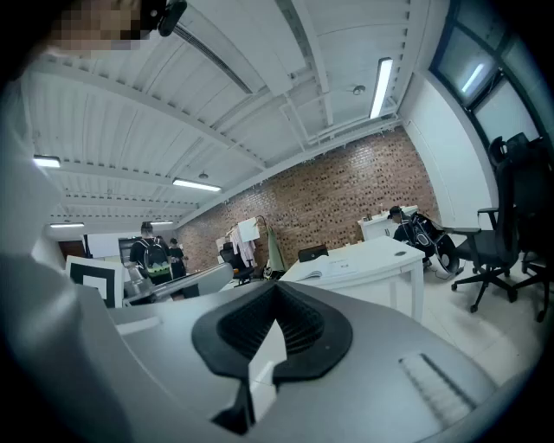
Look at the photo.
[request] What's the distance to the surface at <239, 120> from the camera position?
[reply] approx. 69.4 in
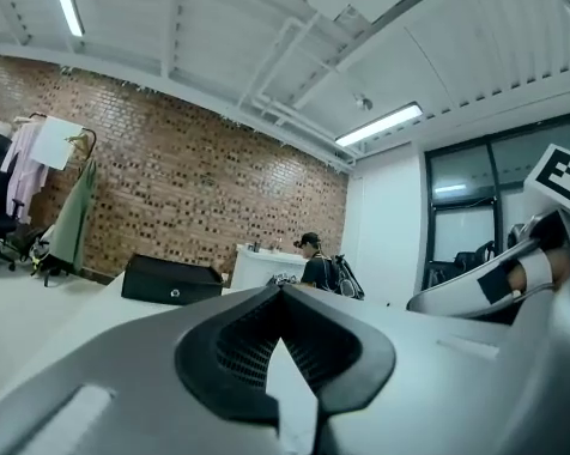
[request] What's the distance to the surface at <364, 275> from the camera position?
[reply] approx. 103.3 in
